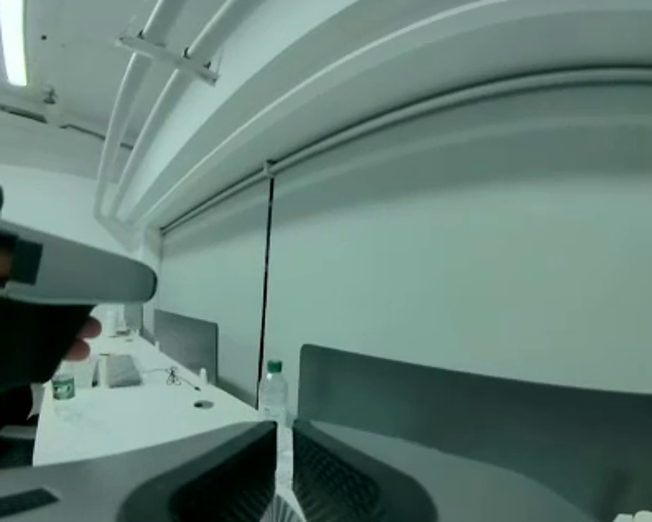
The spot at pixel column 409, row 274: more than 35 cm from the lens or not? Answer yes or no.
Yes.
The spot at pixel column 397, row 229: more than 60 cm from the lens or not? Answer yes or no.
Yes.
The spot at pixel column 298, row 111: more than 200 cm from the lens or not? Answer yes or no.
No.
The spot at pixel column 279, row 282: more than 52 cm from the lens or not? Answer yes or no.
Yes.
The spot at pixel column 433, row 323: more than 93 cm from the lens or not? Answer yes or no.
No.
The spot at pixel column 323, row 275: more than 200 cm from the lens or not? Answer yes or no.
No.
